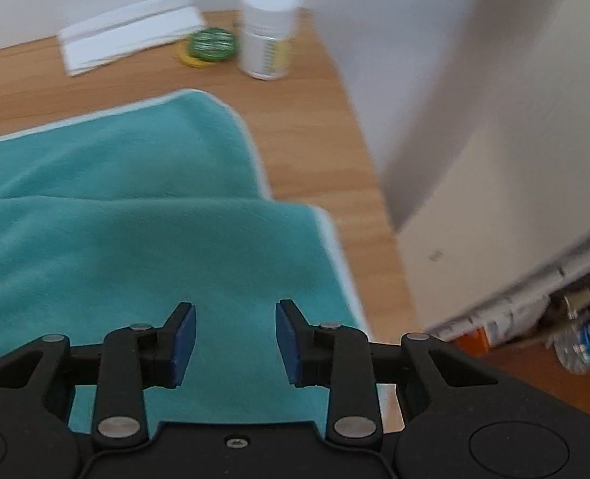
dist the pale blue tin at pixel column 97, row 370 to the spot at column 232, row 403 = not in this picture
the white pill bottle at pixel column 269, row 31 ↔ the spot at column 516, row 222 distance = 11.2 in
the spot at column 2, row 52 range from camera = 11.2 in
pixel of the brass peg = not visible
